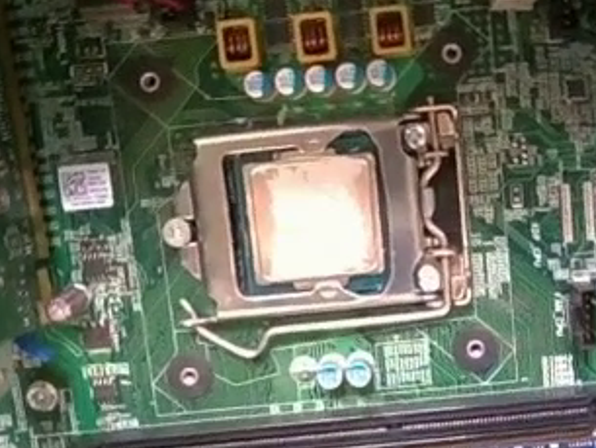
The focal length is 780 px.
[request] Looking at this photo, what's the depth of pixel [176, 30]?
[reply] 19.9 centimetres.
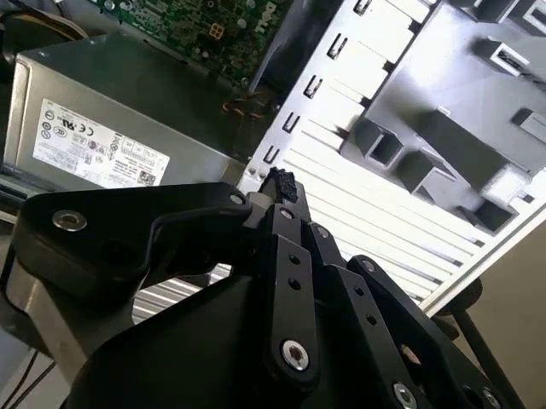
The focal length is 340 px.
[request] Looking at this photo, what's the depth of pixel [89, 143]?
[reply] 20.9 centimetres.
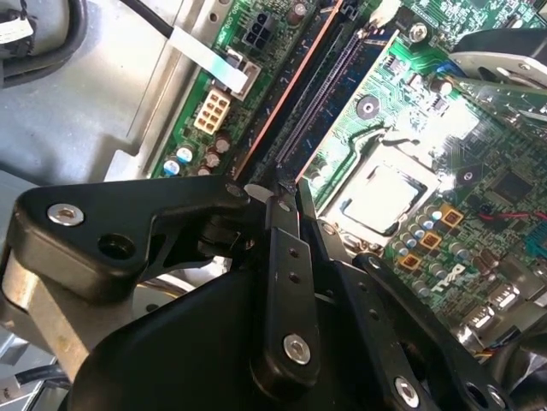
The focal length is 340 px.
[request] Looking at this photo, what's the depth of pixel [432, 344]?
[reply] 8.7 centimetres.
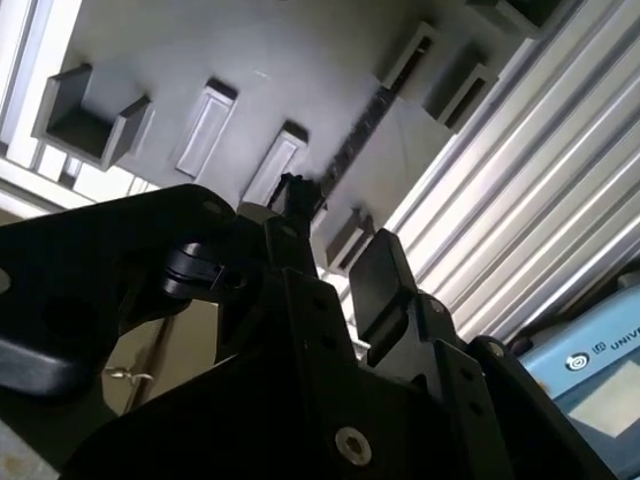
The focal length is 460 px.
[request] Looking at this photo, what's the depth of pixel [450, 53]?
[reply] 24.8 centimetres.
